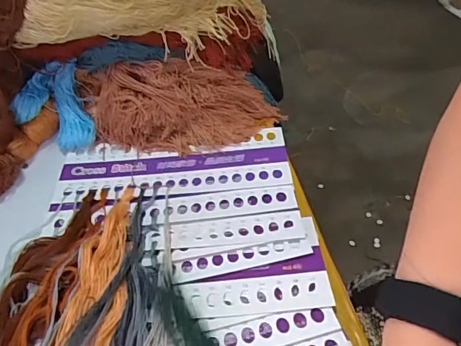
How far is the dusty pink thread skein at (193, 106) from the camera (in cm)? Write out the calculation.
Edges: (96, 131), (285, 116)
Physical size ~ 20.7 cm
Size in the image = sqrt((285 - 96)**2 + (131 - 116)**2) = 190 px
Focal length ~ 420 px
Depth = focal length * physical size / size in the image = 420 * 20.7 / 190 = 45.8 cm
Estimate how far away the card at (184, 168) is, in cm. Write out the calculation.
Edges: (58, 181), (286, 155)
Physical size ~ 24.0 cm
Size in the image = sqrt((286 - 58)**2 + (181 - 155)**2) = 229 px
Depth = focal length * physical size / size in the image = 420 * 24.0 / 229 = 44.0 cm
